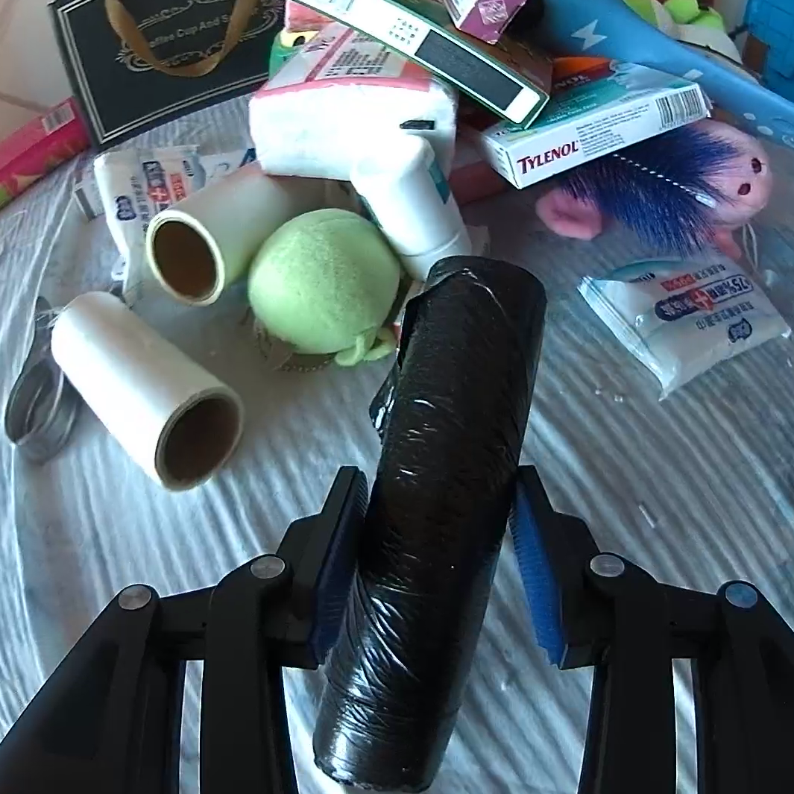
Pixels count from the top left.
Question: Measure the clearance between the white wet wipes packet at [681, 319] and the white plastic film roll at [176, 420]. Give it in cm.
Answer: 16.6 centimetres.

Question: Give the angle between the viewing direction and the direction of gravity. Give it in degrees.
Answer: 30 deg.

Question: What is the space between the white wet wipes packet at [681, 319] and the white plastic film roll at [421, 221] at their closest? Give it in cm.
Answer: 6.3 centimetres.

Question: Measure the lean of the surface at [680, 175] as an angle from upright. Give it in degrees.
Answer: 35 deg.

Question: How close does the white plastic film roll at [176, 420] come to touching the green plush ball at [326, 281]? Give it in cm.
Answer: 3.1 centimetres.

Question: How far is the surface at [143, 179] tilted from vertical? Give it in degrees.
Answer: 53 deg.

